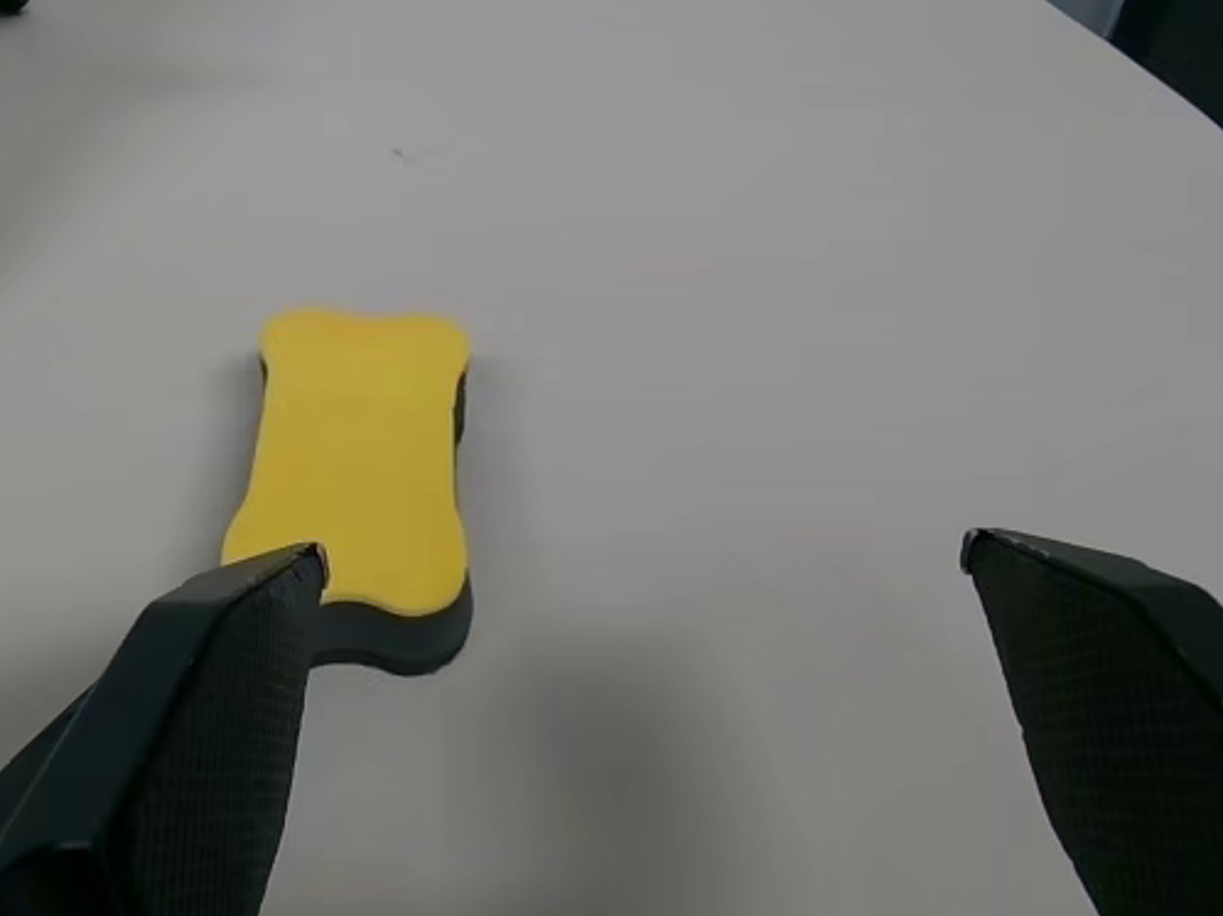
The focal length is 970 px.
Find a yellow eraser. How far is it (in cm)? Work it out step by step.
Location: (359, 421)
Edge pixels: (253, 458), (454, 468)
Size in pixels = √((454 − 253)² + (468 − 458)²) = 201 px
Physical size ≈ 3.1 cm
Depth = focal length × physical size ÷ size in pixels = 970 × 3.1 ÷ 201 = 15.0 cm
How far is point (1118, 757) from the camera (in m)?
0.08
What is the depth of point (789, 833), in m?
0.13
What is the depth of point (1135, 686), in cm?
7.4
